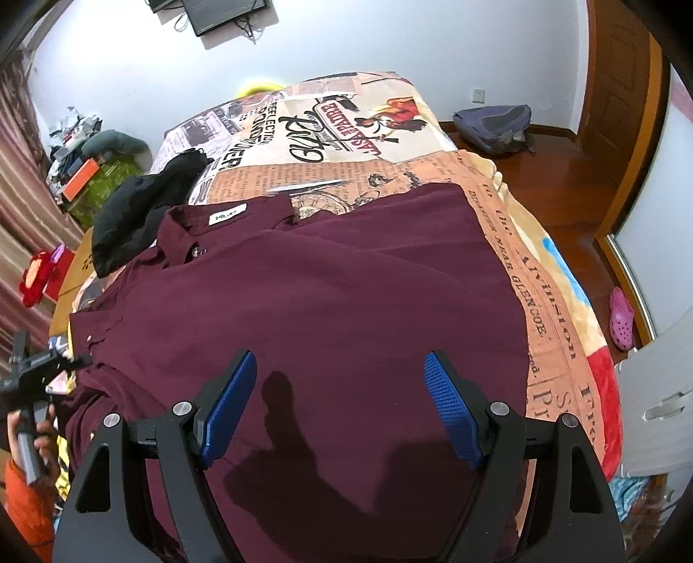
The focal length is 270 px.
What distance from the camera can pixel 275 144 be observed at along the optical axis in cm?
44.7

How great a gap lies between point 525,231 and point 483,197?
0.214ft

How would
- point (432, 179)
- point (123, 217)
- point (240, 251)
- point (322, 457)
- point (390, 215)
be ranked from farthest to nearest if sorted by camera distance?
point (123, 217) > point (432, 179) > point (390, 215) > point (240, 251) > point (322, 457)

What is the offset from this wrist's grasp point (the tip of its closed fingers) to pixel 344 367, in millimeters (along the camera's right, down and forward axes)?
(2, 7, 9)

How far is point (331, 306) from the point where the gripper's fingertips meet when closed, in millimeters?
42

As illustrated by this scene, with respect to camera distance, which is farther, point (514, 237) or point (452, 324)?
point (514, 237)

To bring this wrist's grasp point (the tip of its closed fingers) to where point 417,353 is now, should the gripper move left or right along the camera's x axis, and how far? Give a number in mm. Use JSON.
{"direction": "right", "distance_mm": 42}

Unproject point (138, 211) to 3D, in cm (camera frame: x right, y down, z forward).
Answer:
(-34.7, -13.0, 35.6)

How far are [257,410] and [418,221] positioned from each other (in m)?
0.190

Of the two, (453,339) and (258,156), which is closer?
(453,339)

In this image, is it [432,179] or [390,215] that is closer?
[390,215]

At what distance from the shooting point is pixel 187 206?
0.352m

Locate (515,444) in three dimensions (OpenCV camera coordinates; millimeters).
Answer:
(48, 42, 51)

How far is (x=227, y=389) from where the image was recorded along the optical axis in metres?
0.081

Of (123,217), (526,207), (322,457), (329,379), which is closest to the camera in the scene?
(322,457)

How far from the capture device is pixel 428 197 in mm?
231

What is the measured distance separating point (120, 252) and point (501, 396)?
57.6 cm

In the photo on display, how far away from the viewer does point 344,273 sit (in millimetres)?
173

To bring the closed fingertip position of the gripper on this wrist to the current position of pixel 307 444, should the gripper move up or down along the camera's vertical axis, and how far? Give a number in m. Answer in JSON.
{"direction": "down", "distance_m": 0.044}

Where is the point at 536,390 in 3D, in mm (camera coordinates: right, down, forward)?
(134, 70, 133)

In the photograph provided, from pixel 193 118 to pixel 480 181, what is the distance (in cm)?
82.0

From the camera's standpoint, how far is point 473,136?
1.100m

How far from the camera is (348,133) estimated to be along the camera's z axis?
0.505 meters

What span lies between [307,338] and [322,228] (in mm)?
116

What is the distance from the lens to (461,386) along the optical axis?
0.264 feet

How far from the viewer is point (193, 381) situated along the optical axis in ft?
0.476

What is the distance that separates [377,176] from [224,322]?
32.1 centimetres
